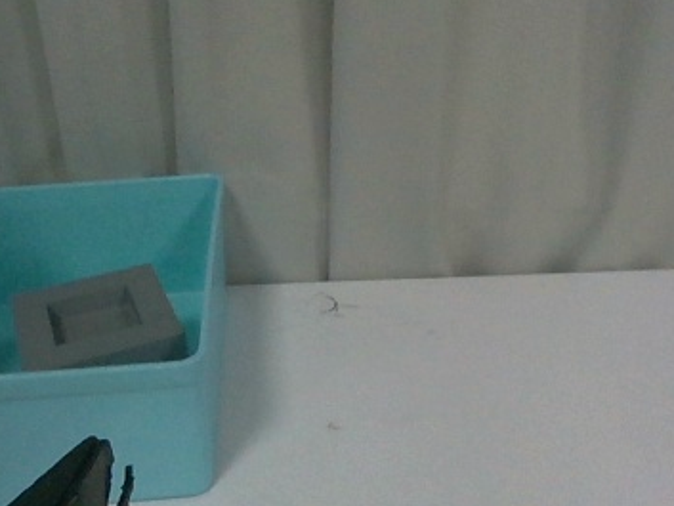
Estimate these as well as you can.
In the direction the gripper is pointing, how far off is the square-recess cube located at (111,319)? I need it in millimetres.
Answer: 310 millimetres
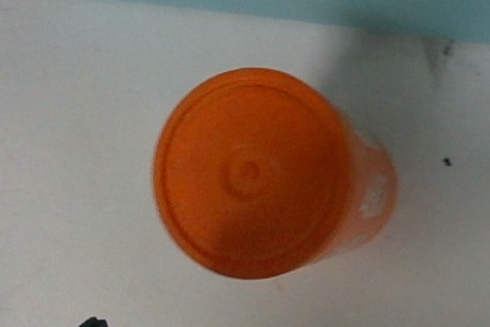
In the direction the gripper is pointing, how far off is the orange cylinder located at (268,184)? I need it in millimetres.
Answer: 38 millimetres
